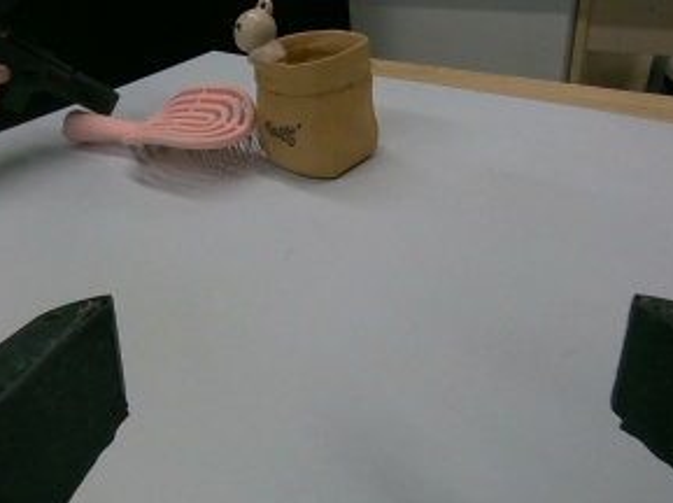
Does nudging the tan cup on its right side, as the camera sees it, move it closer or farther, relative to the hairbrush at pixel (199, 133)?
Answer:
closer
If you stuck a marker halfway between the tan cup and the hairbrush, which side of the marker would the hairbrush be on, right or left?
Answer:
left
